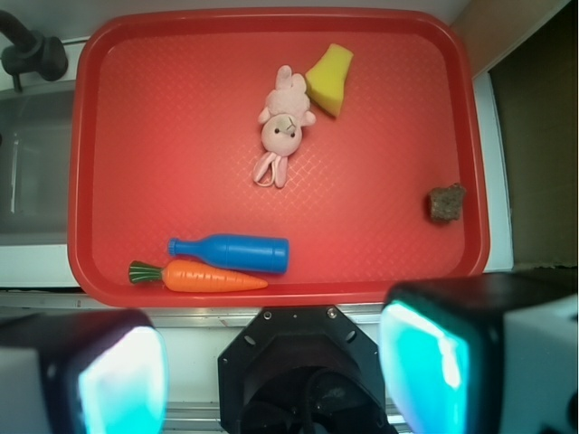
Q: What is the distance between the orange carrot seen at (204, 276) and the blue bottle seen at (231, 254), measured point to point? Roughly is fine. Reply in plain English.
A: A straight line from the orange carrot seen at (204, 276) to the blue bottle seen at (231, 254) would be 32 millimetres long.
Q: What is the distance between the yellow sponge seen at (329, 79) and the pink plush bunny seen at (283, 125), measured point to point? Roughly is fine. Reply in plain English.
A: A straight line from the yellow sponge seen at (329, 79) to the pink plush bunny seen at (283, 125) would be 65 millimetres long.
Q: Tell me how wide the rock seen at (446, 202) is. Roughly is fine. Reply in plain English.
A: The rock seen at (446, 202) is roughly 32 millimetres across.
